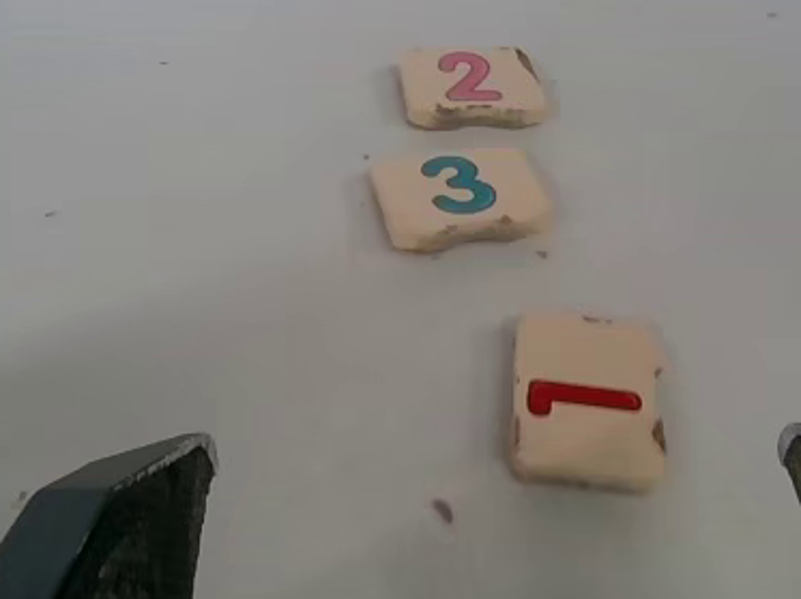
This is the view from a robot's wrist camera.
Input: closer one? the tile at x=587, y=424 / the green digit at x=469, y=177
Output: The tile
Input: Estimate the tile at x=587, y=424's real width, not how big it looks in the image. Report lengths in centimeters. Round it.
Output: 3 cm
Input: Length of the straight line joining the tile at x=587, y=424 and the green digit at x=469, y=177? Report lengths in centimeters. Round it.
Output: 7 cm
